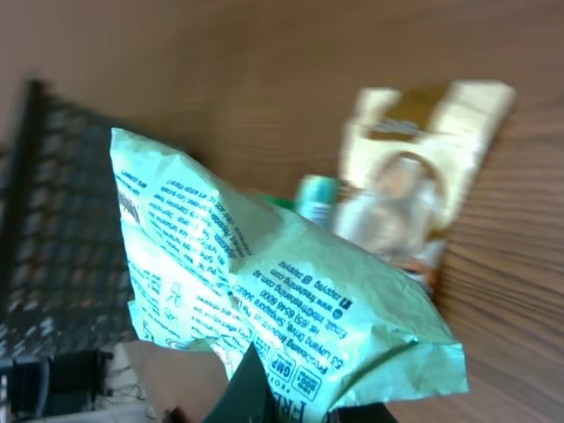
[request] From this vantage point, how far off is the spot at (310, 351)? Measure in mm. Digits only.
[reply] 70
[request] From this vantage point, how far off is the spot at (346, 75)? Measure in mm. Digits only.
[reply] 431
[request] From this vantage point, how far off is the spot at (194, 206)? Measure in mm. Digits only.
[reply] 97
